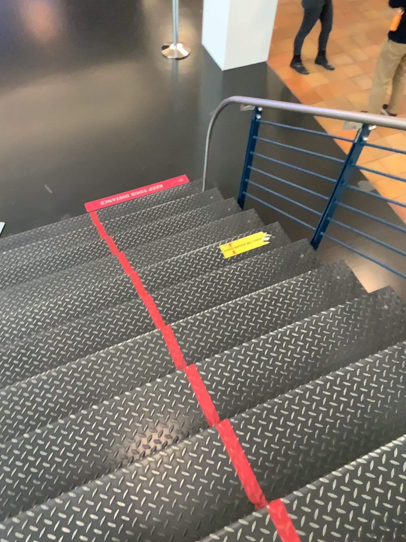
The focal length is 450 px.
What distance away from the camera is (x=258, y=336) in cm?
201

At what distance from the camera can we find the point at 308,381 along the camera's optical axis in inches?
66.9

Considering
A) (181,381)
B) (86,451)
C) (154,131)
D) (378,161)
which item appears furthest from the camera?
(154,131)

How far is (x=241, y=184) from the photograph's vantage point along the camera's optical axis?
4.22m

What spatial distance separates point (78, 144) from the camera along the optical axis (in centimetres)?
452

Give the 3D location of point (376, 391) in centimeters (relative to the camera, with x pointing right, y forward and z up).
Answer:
(63, 162, -46)

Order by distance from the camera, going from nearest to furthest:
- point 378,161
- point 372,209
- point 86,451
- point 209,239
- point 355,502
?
point 355,502, point 86,451, point 209,239, point 372,209, point 378,161

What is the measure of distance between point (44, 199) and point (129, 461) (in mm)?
3104

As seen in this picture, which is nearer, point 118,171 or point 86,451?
point 86,451

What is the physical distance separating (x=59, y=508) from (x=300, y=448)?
0.81 metres

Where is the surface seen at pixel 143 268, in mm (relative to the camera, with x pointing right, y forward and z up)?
(-359, 2760, -21)

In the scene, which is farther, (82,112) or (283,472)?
(82,112)

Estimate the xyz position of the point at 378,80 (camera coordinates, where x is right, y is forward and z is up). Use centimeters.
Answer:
(176, 447, 184)

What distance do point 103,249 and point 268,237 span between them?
1.15 m

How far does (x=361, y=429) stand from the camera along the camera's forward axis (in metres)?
1.54

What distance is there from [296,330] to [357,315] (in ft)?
0.99

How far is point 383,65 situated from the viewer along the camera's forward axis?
4.38 metres

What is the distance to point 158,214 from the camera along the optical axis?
3.57m

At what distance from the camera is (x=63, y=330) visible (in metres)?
2.33

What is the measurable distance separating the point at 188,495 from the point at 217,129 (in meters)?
3.80

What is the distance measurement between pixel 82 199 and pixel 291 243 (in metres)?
2.19

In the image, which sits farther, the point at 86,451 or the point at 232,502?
the point at 86,451

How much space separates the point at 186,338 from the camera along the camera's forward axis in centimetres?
208
